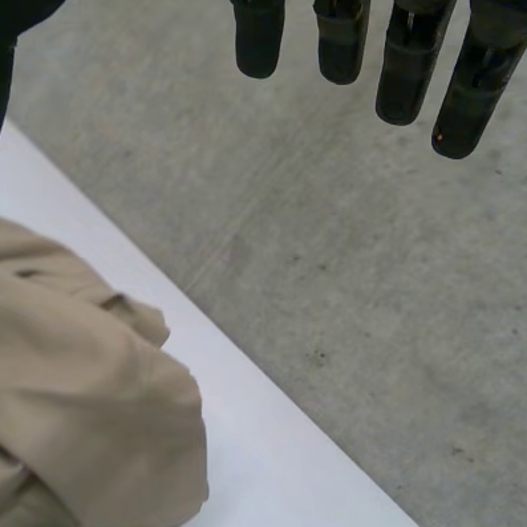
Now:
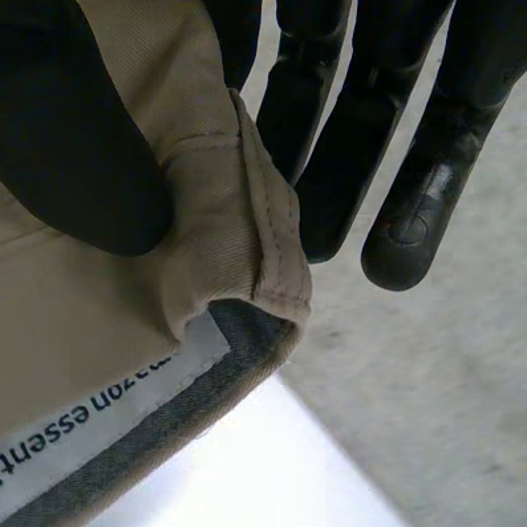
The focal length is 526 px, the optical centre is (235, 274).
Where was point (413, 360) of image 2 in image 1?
[385, 371]
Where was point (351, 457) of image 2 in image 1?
[346, 451]
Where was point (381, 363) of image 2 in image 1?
[361, 375]
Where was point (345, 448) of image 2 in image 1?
[341, 444]
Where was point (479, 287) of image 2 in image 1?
[430, 310]
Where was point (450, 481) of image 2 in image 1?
[424, 464]
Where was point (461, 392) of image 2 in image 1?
[425, 393]
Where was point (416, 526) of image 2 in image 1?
[402, 501]
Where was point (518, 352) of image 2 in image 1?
[465, 359]
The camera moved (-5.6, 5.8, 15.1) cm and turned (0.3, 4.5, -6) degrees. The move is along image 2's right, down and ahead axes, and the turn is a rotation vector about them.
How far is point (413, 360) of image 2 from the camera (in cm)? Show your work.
Same point in image 1: (385, 371)
Lens distortion: small
Corrected for the turn = (385, 371) rotated by (-0.3, -4.5, 6) degrees = (331, 385)
Parallax in x = 331 - 413 = -82 px
Pixels from centre = 331 - 235 = 96 px
Depth = (focal length * move right - pixels from centre * move ahead) / parallax = (526 * (-5.6) - 96 * 15.1) / (-82) = (-2945.6 - 1449.6) / (-82) = -4395.2 / (-82) = 53.6 cm
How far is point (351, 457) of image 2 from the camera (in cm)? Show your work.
Same point in image 1: (346, 451)
Lens distortion: small
Corrected for the turn = (346, 451) rotated by (-0.3, -4.5, 6) degrees = (285, 460)
Parallax in x = 285 - 351 = -66 px
Pixels from centre = 285 - 235 = 50 px
Depth = (focal length * move right - pixels from centre * move ahead) / parallax = (526 * (-5.6) - 50 * 15.1) / (-66) = (-2945.6 - 755) / (-66) = -3700.6 / (-66) = 56.1 cm
